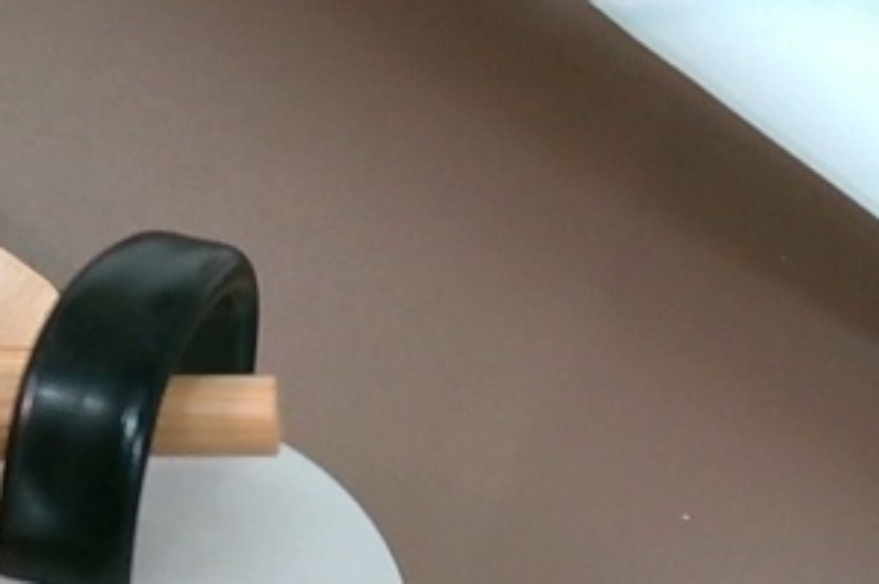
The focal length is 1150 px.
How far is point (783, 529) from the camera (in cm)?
61.0
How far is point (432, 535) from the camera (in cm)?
52.1
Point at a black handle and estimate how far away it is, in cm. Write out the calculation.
Pixel: (163, 308)
Edge pixels: (17, 576), (208, 243)
Apparent span = sqrt((208 - 17)^2 + (576 - 243)^2) = 384 px
Actual span ≈ 4.9 cm
Depth = focal length * actual span / apparent span = 1150 * 4.9 / 384 = 14.7 cm
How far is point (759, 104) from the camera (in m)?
0.586
